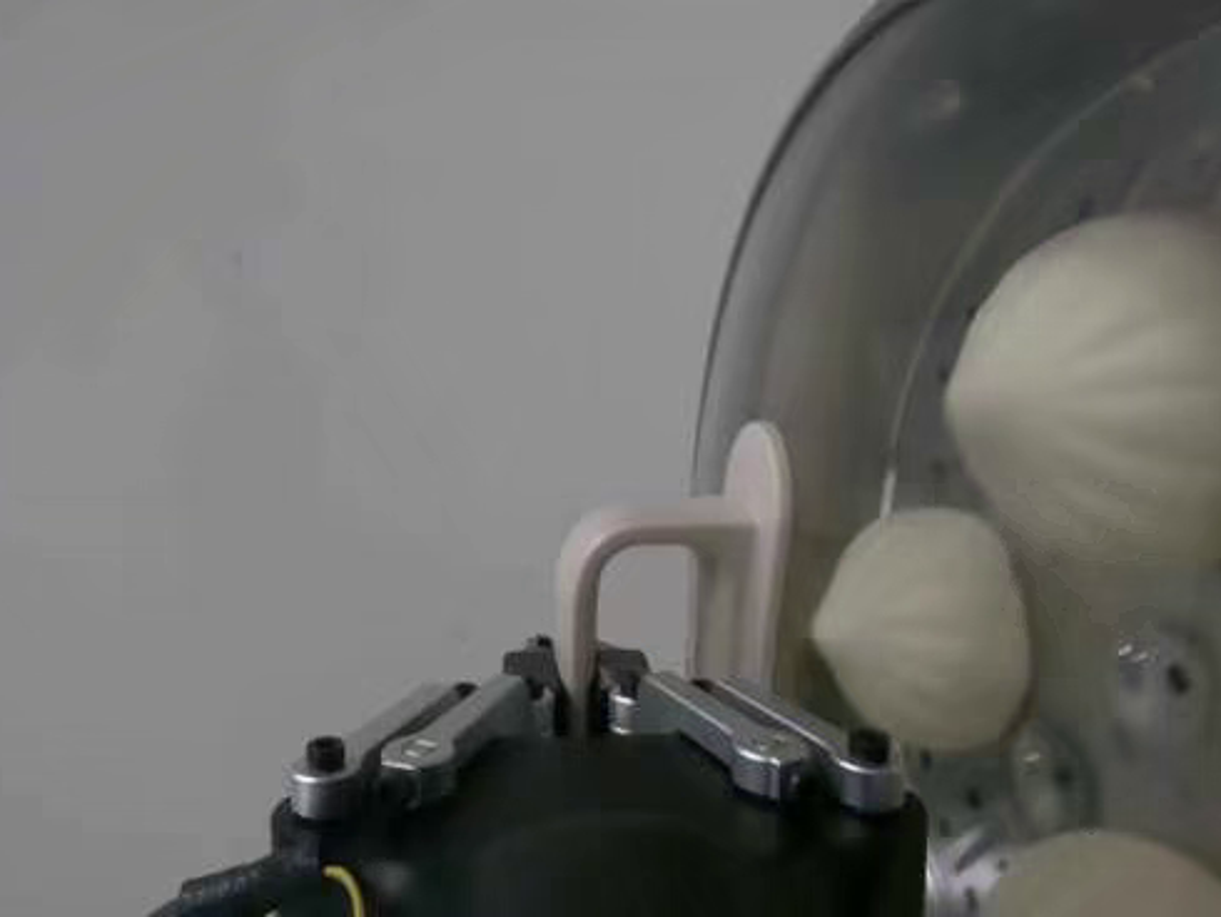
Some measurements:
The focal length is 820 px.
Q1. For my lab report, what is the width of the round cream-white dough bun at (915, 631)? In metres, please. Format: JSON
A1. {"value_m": 0.059}

